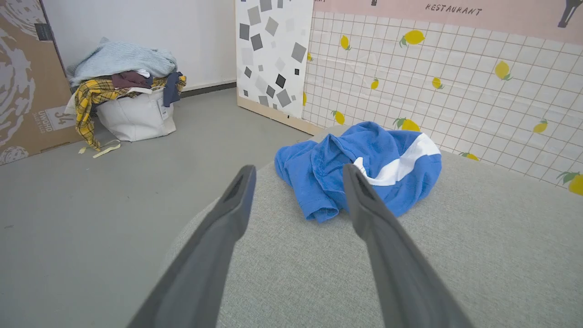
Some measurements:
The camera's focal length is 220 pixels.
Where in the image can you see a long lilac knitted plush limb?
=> Not found
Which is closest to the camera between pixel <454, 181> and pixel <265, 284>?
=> Pixel <265, 284>
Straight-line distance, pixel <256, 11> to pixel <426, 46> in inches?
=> 34 inches
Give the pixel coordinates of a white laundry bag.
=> <132, 113>
